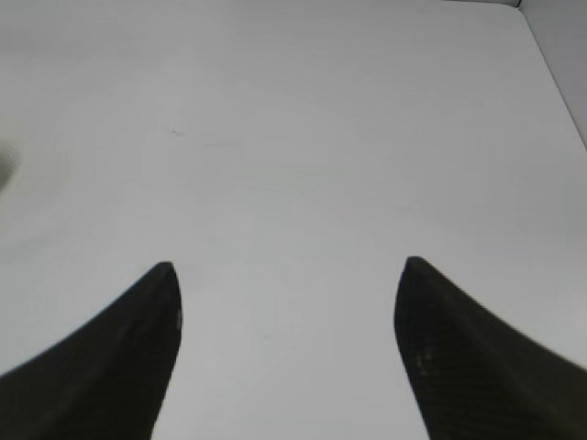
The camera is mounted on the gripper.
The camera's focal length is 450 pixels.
In this image, the spot at pixel <383, 99> is behind the spot at pixel <46, 269> by roughly 132 mm.
The camera depth at the spot at pixel <295, 269> is 357 mm.
Measured from the camera, the spot at pixel <559, 395> is 64 mm away.
